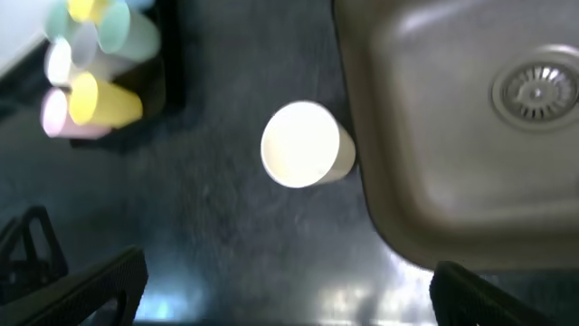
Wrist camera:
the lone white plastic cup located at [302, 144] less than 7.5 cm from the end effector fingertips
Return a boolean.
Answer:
False
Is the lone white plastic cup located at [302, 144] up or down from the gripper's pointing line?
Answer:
Down
